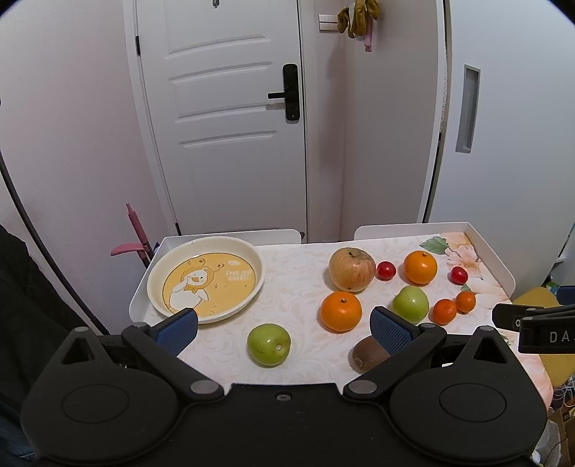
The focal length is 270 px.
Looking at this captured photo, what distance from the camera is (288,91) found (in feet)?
3.471

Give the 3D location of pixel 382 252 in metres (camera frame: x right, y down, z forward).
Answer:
(0.185, 0.005, 0.492)

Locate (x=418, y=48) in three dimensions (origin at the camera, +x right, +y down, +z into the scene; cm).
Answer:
(28.6, -43.1, 40.1)

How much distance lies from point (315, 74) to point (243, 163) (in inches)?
22.20

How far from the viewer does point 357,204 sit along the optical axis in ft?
3.735

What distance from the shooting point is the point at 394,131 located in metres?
0.642

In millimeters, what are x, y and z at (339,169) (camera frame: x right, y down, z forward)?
(280, -409, 1319)

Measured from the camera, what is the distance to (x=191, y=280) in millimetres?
447

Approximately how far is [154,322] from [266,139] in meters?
1.061

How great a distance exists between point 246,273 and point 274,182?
38.50 inches

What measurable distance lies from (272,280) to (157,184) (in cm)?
116.5

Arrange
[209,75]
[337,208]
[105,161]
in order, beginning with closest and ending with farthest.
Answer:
[105,161] < [209,75] < [337,208]

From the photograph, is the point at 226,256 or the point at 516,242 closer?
the point at 226,256

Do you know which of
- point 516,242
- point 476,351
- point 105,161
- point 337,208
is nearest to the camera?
point 476,351

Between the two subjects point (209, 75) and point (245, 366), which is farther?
point (209, 75)

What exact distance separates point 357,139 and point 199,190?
2.779ft

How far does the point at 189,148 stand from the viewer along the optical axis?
121.9 cm

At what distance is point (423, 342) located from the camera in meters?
0.081

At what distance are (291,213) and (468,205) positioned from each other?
1.015 metres

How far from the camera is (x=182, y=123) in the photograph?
113.8 cm

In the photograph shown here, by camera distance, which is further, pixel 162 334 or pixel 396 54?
pixel 396 54

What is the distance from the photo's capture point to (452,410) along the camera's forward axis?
0.045 meters

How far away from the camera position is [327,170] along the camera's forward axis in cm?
132.1
